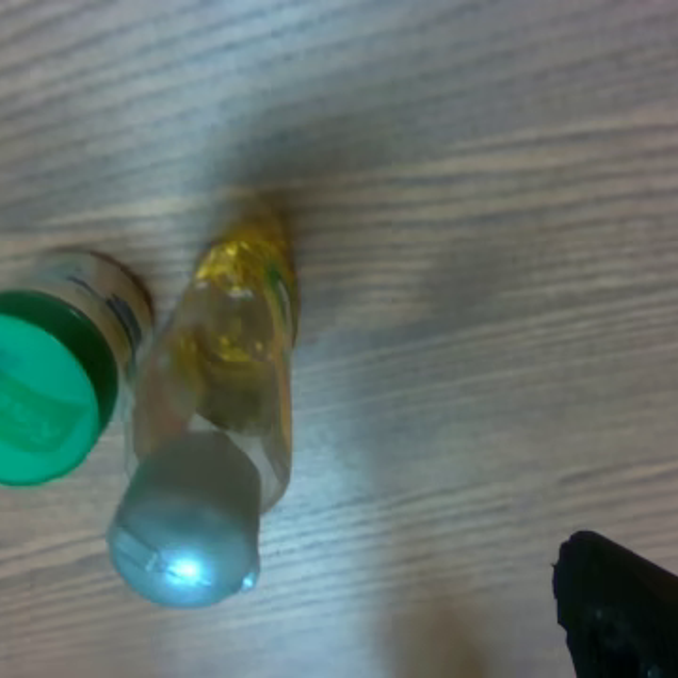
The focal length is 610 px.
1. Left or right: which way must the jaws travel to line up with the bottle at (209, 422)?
Hmm, left.
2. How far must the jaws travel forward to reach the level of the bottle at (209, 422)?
Close to 4.6 cm.
